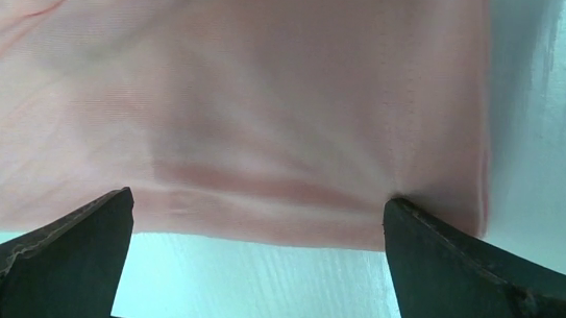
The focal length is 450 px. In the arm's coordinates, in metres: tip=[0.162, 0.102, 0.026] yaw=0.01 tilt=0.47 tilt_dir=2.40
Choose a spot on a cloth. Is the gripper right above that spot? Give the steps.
Cloth: at (218, 54)
Spot straight below the gripper: (270, 179)
Error right in the image ≈ -0.018 m
Error up in the image ≈ 0.045 m
Image right, in the arm's axes = (cos(yaw), sin(yaw)) = (cos(0.01), sin(0.01)) = (1.000, 0.010)
Image up, in the arm's axes = (-sin(yaw), cos(yaw)) = (-0.010, 1.000)
Move = error right · image right + error up · image up = -0.018 · (1.000, 0.010) + 0.045 · (-0.010, 1.000) = (-0.018, 0.045) m
Goal = tip + move = (0.162, 0.102) + (-0.018, 0.045) = (0.144, 0.147) m
Distance to move = √((-0.018)² + 0.045²) = 0.048 m
Lined up (within 0.02 m)? 0.048 ≥ 0.02, so no
